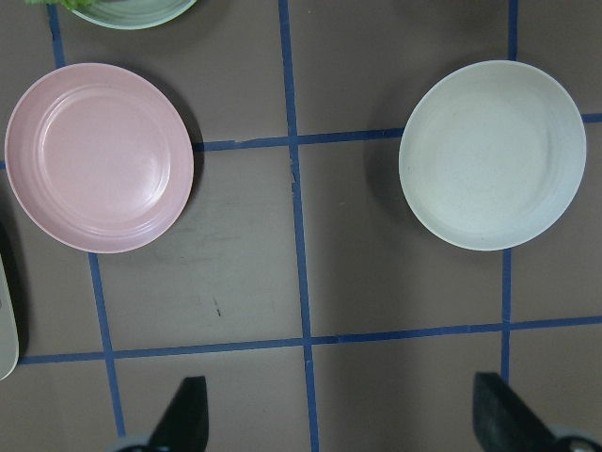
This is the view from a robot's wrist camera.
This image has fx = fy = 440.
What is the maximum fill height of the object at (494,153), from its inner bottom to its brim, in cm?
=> 2.0 centimetres
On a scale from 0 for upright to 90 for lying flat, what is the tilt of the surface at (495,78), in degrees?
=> 57°
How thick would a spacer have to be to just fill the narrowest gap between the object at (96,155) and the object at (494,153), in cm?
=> 22.5 centimetres
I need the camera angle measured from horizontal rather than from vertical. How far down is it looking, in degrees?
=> 79°
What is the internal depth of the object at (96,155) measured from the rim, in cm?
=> 1.5 centimetres
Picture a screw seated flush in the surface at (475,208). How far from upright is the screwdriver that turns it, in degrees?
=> 3°
